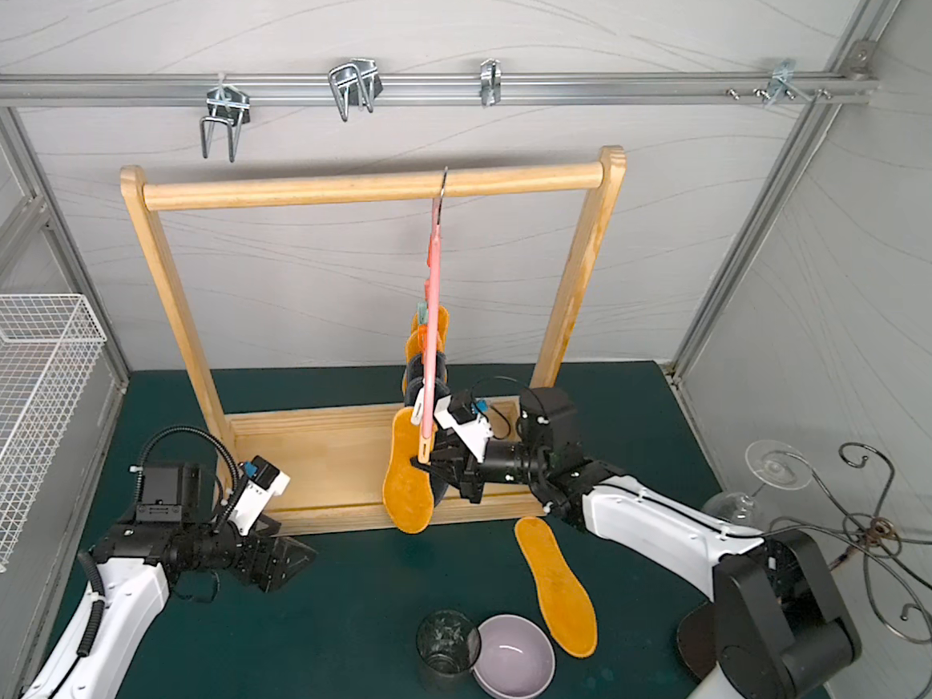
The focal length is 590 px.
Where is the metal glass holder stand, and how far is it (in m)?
(881, 543), 0.633 m
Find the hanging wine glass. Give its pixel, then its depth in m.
(777, 464), 0.680 m
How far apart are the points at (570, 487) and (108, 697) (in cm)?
49.9
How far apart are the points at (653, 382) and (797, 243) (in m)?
0.378
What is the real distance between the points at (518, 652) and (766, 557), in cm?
42.7
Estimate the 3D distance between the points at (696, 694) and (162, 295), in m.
0.736
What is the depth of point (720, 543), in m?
0.517
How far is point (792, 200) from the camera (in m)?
0.951
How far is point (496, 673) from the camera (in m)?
0.824
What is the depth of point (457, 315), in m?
1.203
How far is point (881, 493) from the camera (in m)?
0.672
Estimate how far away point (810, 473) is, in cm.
67.5
